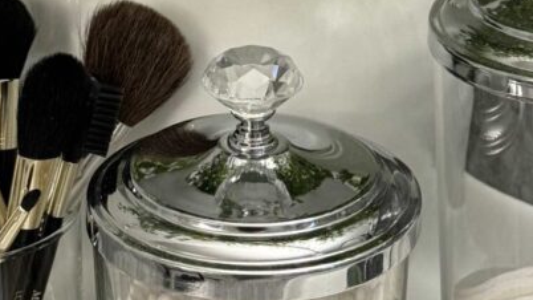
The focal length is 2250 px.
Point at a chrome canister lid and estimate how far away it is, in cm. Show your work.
Pixel: (253, 195)
Endpoints: (90, 193), (419, 201)
Span in pixels = √((419 - 90)² + (201 - 193)²) = 329 px
Actual span ≈ 10.8 cm
Distance from the camera = focal length · actual span / span in pixels = 2250 · 10.8 / 329 = 73.9 cm
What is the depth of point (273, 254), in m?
0.718
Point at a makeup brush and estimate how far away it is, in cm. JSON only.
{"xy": [55, 178], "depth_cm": 81.6}
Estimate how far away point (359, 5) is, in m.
0.872
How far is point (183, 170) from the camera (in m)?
0.756
